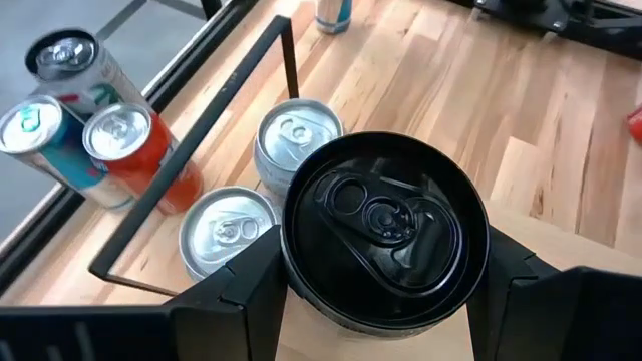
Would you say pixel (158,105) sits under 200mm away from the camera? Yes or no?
No
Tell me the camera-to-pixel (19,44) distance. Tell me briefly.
Pixel (19,44) sits about 1728mm away.
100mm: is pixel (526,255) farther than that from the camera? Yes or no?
No
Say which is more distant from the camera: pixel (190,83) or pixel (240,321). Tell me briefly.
Pixel (190,83), it's more distant.
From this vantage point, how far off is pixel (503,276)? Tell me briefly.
About 68mm.
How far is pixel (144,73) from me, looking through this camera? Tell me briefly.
That's 1620mm.
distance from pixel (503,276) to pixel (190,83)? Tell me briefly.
About 459mm.
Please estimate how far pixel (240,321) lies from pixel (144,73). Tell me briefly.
Roughly 1879mm.
